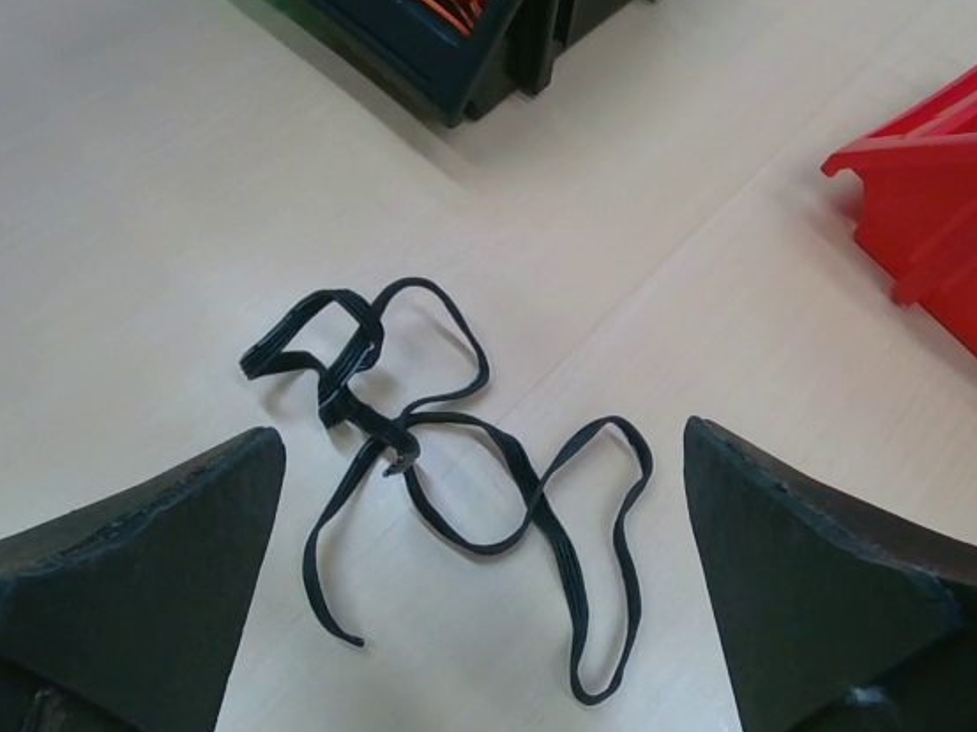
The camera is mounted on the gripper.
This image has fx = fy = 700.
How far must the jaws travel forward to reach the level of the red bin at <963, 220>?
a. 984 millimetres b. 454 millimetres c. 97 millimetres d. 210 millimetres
c. 97 millimetres
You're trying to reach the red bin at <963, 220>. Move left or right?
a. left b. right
b. right
